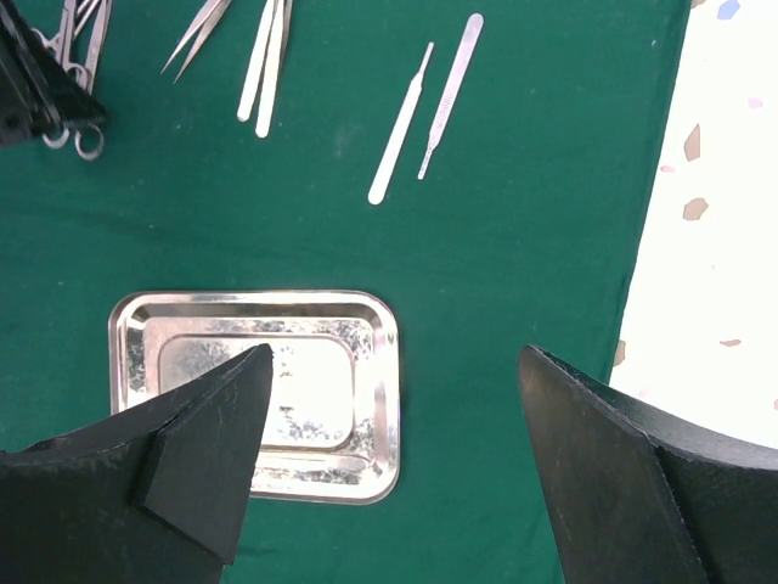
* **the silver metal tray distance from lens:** 37.7 cm.
